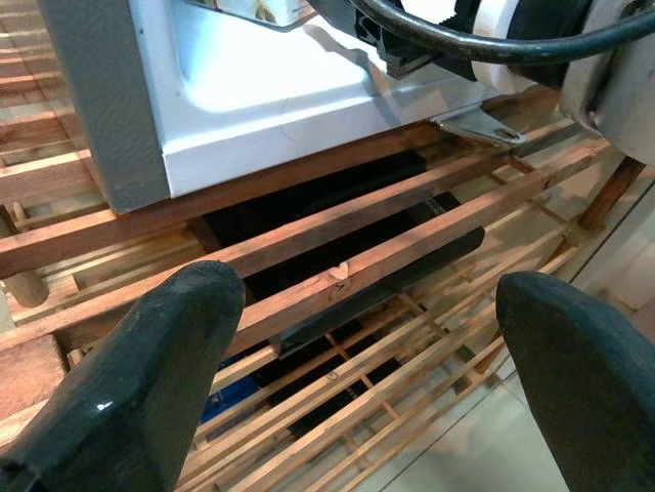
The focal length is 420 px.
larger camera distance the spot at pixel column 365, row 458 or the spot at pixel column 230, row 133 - The spot at pixel column 365, row 458
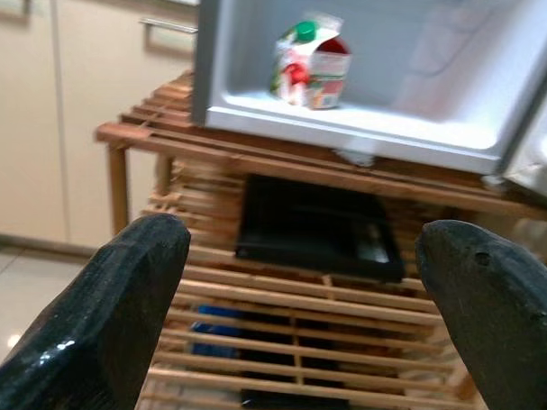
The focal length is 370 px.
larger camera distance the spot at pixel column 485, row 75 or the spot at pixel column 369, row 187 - The spot at pixel column 485, row 75
